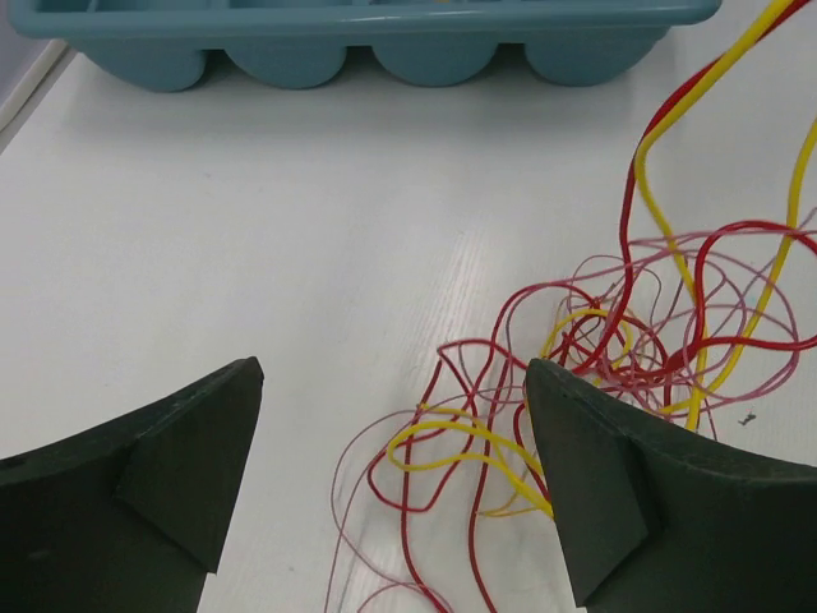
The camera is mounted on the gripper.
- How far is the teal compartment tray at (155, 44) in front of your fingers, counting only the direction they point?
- Approx. 321mm
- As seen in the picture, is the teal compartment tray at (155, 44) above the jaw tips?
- Yes
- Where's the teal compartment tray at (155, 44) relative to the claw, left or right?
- Left
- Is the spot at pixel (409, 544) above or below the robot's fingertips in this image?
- Below
